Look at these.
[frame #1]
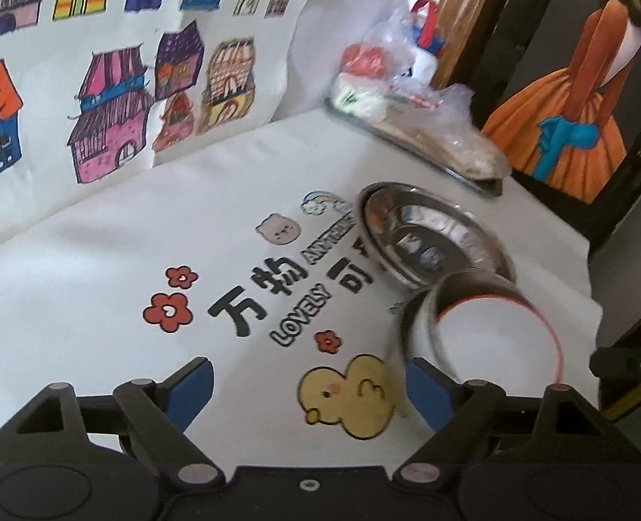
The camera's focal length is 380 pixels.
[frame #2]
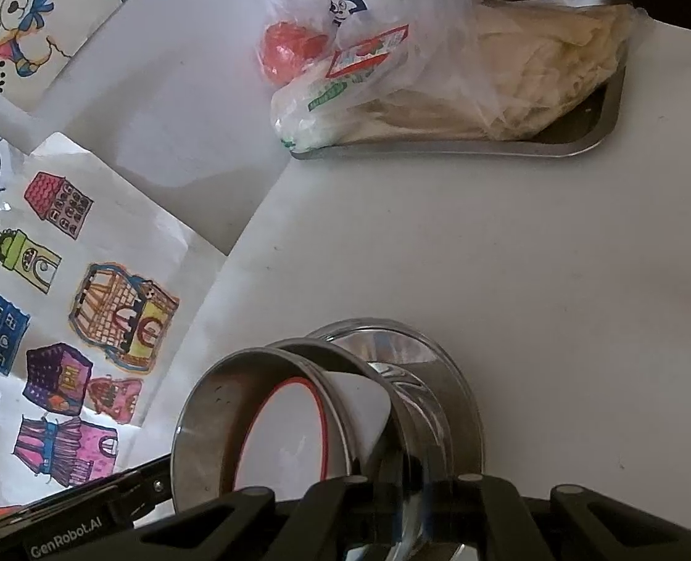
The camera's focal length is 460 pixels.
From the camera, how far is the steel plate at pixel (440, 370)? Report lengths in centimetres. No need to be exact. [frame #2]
Approximately 21cm.
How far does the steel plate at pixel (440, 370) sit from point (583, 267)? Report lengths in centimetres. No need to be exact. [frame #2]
Roughly 10cm.
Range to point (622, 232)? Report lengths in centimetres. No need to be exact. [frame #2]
Close to 22cm.
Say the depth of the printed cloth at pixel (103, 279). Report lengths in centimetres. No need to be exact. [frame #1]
Close to 23cm.
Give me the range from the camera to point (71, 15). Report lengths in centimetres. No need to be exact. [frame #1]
I'd say 16cm.
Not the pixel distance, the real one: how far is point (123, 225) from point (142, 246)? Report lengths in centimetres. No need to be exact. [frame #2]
That's roughly 3cm.
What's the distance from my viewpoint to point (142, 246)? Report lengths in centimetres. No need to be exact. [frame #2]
About 39cm.
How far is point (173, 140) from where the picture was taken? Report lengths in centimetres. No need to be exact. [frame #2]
Somewhere near 39cm.
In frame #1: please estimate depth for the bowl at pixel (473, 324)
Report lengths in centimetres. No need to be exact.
I'd say 23cm.
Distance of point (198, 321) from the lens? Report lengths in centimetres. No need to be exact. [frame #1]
Estimated at 23cm.
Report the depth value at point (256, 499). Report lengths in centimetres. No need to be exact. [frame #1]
Its depth is about 5cm.
